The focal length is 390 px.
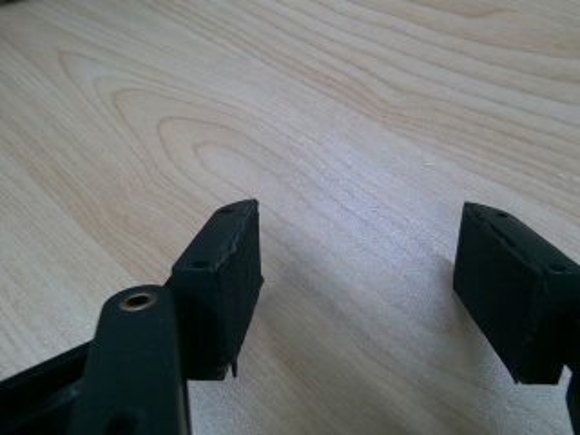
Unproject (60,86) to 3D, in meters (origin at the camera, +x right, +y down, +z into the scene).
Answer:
(-0.096, -0.055, 0.174)

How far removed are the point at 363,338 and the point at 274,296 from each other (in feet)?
0.089

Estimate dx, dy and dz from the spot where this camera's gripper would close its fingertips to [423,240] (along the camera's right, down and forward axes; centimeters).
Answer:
(2.0, -0.2, 0.1)

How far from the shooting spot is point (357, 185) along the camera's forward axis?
0.125 metres

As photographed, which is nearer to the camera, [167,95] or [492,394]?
[492,394]

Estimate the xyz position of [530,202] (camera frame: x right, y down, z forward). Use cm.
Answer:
(7.2, -0.5, 11.2)

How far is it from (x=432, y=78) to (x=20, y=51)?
0.606ft

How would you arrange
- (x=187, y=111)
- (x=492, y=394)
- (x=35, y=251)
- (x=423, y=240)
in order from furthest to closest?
(x=187, y=111)
(x=35, y=251)
(x=423, y=240)
(x=492, y=394)

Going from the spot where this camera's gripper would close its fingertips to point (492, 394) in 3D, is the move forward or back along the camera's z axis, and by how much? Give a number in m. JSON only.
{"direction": "back", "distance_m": 0.021}

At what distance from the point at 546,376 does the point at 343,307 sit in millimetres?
51

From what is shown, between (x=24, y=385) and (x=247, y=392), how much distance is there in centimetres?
5.1

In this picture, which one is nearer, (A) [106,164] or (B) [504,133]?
(B) [504,133]

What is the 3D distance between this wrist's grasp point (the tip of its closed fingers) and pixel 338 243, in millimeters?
7

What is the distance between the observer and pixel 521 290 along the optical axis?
6.7 cm

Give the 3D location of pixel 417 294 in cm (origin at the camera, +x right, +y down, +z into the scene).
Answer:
(3.5, 2.1, 10.5)

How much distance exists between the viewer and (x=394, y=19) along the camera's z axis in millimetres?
164

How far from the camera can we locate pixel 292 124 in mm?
143

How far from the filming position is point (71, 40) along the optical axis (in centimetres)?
19.0

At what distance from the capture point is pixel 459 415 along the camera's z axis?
89 millimetres

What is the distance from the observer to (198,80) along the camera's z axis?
0.163 metres

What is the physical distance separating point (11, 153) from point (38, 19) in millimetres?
90

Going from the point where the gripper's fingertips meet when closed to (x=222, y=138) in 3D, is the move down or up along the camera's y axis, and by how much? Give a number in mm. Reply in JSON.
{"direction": "up", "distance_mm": 37}

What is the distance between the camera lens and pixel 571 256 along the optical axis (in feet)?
0.334

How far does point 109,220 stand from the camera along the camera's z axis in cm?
13.4

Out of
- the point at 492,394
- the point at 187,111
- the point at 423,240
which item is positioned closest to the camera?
the point at 492,394

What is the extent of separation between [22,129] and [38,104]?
0.045 ft

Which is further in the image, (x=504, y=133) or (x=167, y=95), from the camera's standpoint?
(x=167, y=95)
